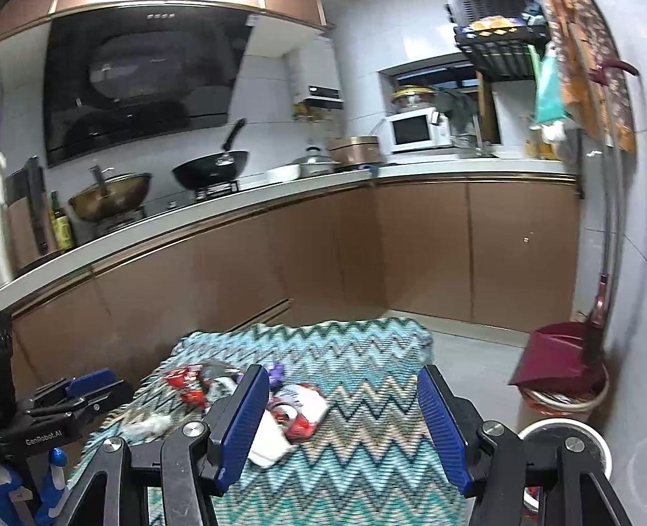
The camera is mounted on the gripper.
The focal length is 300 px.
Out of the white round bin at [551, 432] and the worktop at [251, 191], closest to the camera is the white round bin.
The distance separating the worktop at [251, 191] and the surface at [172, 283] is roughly thirty-six centimetres.
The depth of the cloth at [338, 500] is twenty-six centimetres.
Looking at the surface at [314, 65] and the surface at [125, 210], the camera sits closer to the surface at [125, 210].
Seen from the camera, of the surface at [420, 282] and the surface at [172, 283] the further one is the surface at [420, 282].
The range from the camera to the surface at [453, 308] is one hundred twenty-six centimetres.
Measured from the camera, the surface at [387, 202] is one hundred thirty-two centimetres away.
